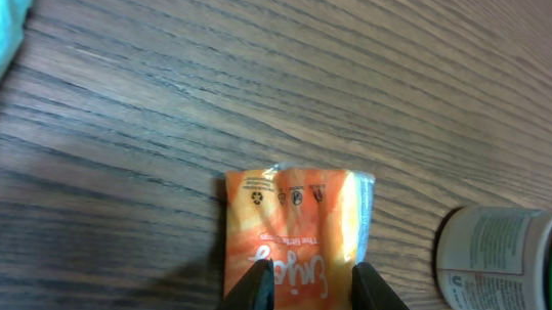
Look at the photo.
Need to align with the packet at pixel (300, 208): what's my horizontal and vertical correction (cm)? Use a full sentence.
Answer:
The horizontal and vertical correction to target the packet at pixel (300, 208) is 0.5 cm to the left and 1.5 cm up.
